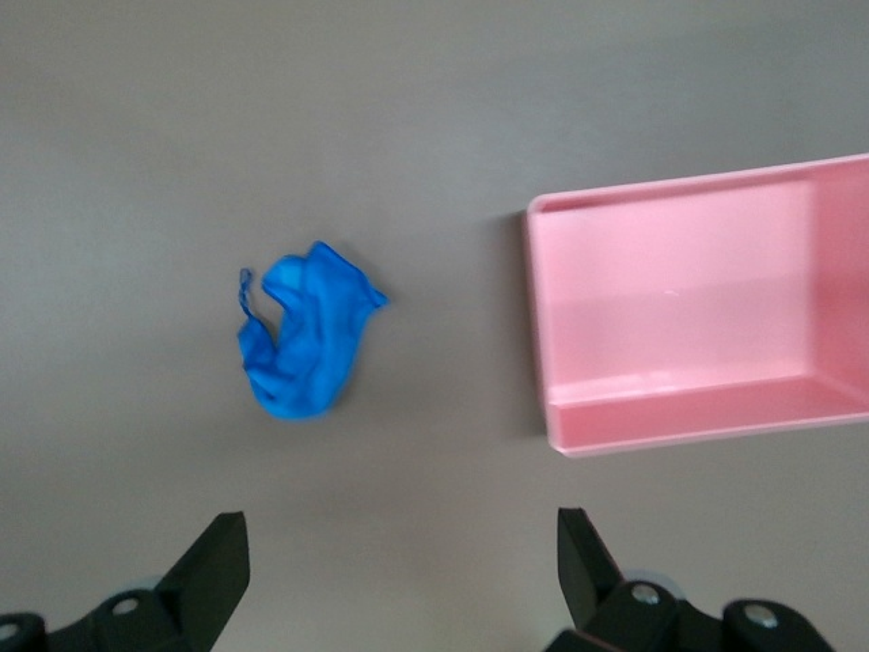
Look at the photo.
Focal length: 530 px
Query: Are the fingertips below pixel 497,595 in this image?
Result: no
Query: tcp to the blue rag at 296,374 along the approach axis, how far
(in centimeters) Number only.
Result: 40.9
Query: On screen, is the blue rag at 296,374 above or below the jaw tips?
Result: above
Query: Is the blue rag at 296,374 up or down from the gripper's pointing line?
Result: down
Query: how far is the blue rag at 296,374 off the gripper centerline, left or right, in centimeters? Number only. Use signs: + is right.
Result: -13.9
